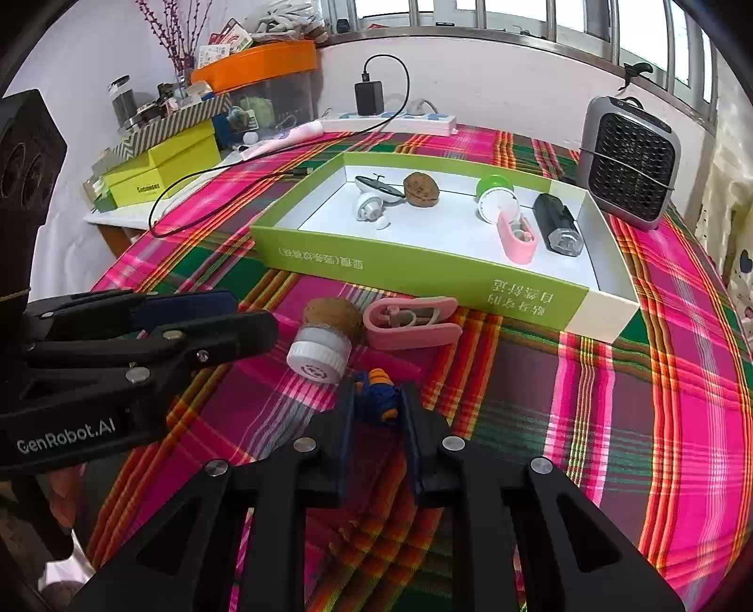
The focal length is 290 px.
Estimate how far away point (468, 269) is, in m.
0.14
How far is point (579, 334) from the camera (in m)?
0.14
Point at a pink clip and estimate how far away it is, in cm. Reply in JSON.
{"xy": [396, 324], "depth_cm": 14.7}
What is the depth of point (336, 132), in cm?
44.8
